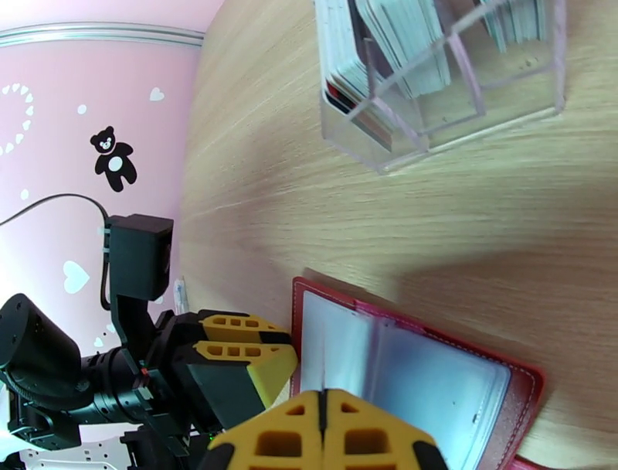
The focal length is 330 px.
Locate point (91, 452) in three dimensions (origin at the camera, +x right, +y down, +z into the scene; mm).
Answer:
(-301, 275, 264)

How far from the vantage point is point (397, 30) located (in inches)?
2.70

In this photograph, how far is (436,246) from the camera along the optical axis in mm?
127

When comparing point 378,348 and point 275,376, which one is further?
point 275,376

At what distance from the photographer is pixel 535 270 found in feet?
0.297

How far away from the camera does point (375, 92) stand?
0.087 metres

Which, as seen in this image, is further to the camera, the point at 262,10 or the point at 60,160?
the point at 60,160

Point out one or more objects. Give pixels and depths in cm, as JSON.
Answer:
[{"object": "open holder", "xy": [432, 371], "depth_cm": 12.2}]

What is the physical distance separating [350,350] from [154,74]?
0.711 metres

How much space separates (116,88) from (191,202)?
35.8 centimetres

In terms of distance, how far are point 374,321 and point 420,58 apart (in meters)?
0.117

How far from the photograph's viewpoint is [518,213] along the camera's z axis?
0.316ft

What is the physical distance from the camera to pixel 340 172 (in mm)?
180

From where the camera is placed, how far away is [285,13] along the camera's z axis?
244mm

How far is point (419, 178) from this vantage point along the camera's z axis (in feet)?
0.440

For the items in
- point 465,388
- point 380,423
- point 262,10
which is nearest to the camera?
point 380,423

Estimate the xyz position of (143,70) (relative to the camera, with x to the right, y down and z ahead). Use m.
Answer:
(-0.394, -0.384, 0.560)

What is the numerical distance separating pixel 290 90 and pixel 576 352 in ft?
0.799
